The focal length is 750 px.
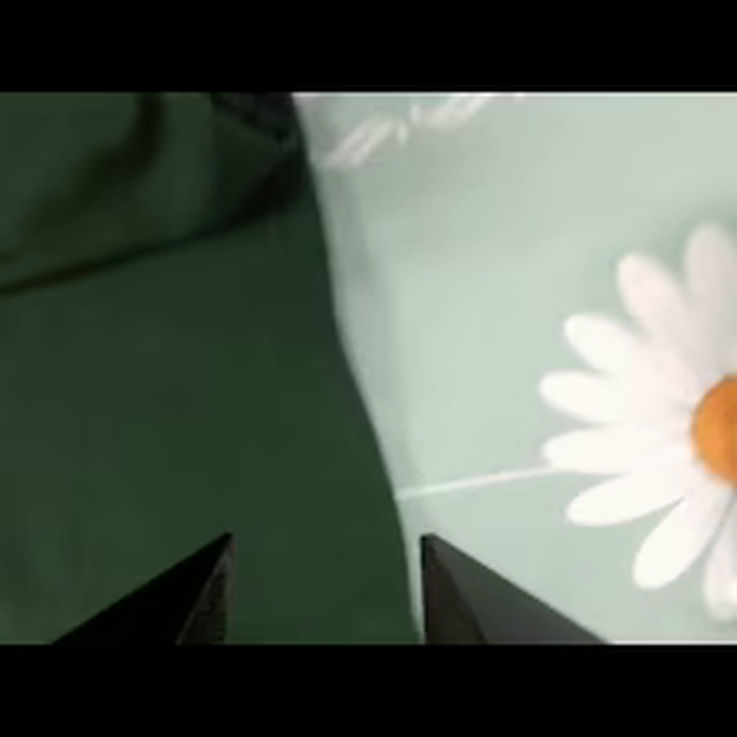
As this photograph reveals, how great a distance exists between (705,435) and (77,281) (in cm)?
21.2

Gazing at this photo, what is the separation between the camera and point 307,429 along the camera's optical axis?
265mm

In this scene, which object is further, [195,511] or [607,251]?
[195,511]

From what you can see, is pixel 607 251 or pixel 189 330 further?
pixel 189 330

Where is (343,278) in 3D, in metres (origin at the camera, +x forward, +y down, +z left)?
(0.249, -0.044, -0.008)

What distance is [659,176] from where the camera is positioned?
20.3 centimetres

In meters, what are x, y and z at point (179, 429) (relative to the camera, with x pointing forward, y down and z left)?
(0.275, 0.007, 0.051)

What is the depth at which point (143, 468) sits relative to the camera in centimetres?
28.2

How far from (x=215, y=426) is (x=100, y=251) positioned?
0.240 ft

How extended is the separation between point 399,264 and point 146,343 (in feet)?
0.312

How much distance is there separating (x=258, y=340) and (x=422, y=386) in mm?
58

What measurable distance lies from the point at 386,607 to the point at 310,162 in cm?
15.8

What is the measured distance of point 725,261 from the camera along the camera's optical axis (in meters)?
0.203

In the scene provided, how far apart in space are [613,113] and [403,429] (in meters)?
0.114

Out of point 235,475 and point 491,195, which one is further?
point 235,475

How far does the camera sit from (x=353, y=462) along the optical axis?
0.265m

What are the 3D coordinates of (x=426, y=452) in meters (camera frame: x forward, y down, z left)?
(0.257, 0.014, -0.036)

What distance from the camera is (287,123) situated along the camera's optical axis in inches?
9.21

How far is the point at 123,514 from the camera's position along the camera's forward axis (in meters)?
0.289

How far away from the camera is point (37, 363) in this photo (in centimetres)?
28.2

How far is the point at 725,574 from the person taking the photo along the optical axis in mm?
230
